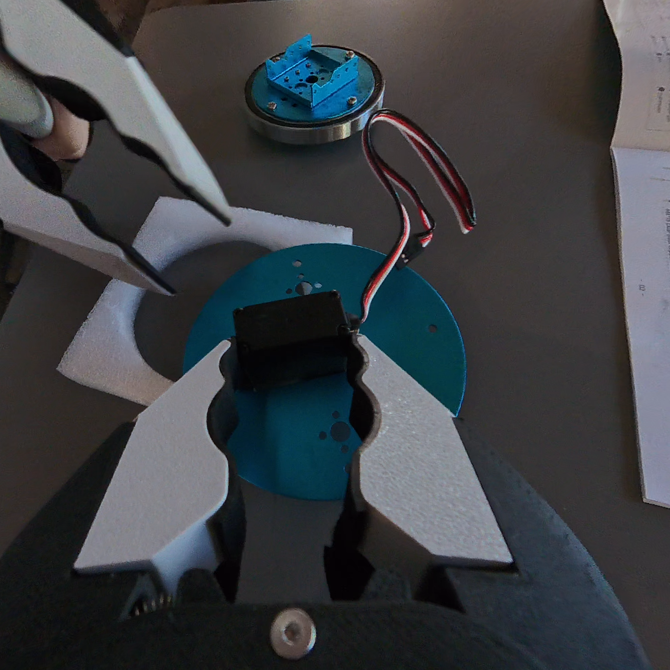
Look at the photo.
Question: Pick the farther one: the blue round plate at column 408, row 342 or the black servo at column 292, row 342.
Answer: I think the blue round plate.

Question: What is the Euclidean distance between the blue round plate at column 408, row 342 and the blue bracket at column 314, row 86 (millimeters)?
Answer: About 174 millimeters apart.

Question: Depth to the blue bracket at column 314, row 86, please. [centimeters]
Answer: It's about 24.1 centimeters away.

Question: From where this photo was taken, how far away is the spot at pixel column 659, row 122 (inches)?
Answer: About 10.2 inches.

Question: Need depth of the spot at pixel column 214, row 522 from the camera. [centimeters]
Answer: 6.4 centimeters, roughly.

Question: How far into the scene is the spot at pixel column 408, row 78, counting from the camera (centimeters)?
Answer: The camera is 29.9 centimeters from the spot at pixel column 408, row 78.

